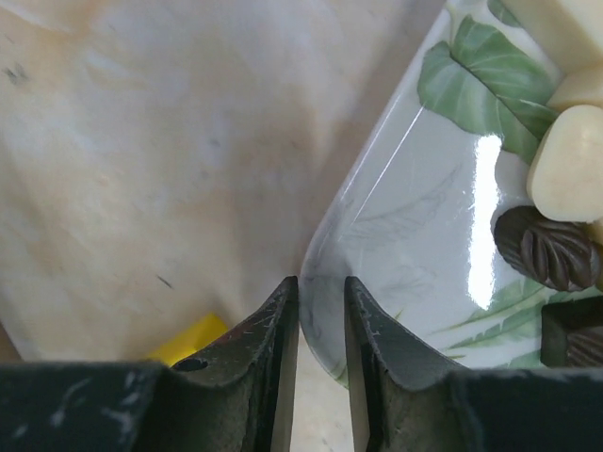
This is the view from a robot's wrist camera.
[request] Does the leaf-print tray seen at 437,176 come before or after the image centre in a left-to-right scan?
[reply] after
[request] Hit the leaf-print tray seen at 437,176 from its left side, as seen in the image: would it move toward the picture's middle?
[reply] no
